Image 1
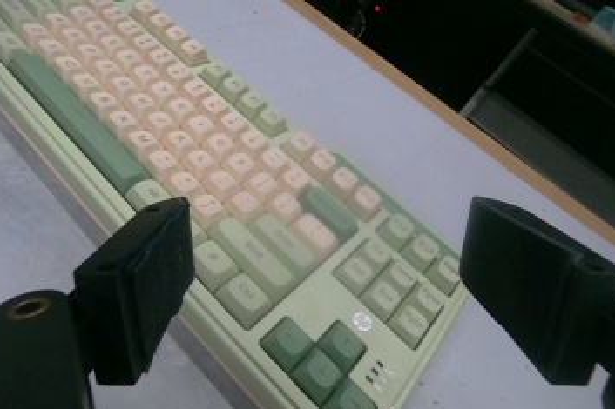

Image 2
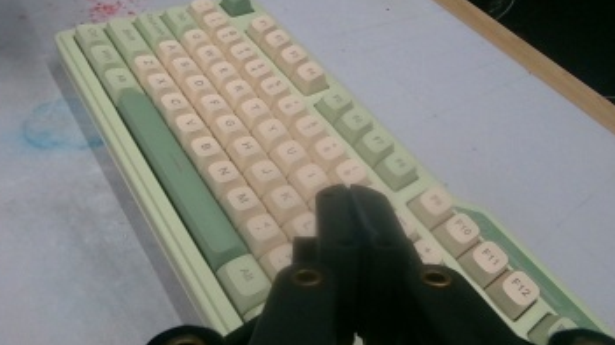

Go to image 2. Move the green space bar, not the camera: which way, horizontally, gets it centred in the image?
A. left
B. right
B
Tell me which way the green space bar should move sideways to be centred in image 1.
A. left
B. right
B
